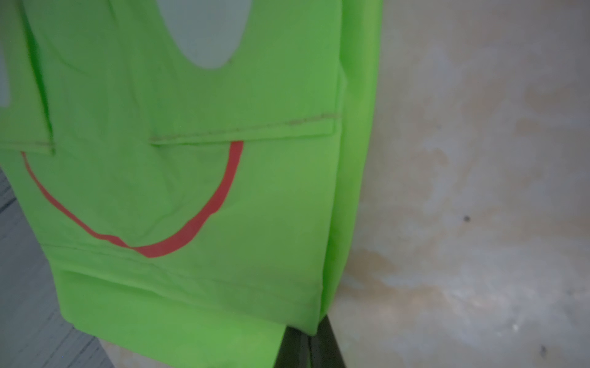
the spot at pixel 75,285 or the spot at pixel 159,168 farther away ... spot at pixel 75,285
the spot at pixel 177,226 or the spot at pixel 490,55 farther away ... spot at pixel 177,226
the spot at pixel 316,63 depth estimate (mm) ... 72
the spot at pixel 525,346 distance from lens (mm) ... 74
